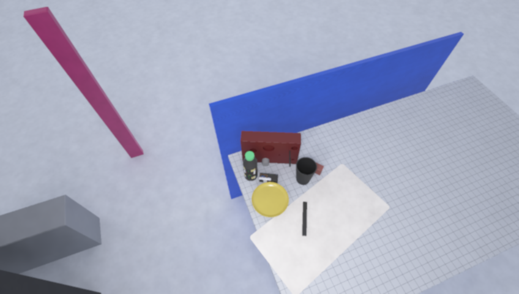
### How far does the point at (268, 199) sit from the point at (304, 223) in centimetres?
~15 cm.

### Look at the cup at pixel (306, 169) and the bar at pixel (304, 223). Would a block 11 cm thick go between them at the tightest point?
No.

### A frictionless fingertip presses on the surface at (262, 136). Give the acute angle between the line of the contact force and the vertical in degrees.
~0 deg.

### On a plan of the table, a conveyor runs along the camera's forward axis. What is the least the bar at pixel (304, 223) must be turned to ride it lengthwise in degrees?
~7 deg.

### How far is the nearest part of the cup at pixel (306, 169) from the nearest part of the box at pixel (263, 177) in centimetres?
~7 cm.

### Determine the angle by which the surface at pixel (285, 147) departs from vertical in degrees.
~0 deg.

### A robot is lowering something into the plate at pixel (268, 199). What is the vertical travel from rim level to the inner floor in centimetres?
~1 cm.

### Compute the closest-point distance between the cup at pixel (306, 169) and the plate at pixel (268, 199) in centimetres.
~6 cm.

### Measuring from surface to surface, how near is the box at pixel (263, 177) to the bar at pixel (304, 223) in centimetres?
~12 cm.

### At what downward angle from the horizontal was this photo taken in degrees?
~57 deg.

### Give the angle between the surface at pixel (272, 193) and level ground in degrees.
~0 deg.

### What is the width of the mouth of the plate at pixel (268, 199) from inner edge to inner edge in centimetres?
~13 cm.

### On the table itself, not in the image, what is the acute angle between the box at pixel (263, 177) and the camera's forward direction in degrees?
~83 deg.

